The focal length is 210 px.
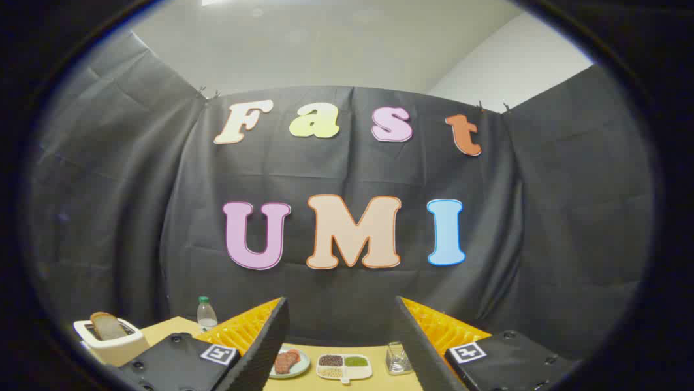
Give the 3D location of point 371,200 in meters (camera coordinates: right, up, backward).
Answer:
(0.091, -0.020, -0.781)

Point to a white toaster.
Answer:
(109,346)

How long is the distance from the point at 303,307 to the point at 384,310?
299 mm

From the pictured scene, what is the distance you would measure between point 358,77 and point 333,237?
221.4cm

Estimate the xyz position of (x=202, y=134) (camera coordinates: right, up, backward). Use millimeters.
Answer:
(-728, 380, -865)

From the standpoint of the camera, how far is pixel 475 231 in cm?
75.8

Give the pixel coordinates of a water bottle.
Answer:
(206, 314)

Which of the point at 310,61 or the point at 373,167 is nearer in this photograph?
the point at 373,167

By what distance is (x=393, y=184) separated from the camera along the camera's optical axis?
80.7 centimetres

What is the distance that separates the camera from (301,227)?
0.75 m

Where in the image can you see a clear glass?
(398, 358)

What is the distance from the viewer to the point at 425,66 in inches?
76.00

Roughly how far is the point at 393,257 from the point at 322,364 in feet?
1.59

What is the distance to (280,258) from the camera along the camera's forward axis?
2.349 ft

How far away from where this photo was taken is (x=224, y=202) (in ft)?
2.54

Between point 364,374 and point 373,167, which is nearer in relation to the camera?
point 364,374

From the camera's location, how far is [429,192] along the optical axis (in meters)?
0.81

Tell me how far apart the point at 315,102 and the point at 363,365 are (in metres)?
1.22

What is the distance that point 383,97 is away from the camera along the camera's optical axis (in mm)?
972
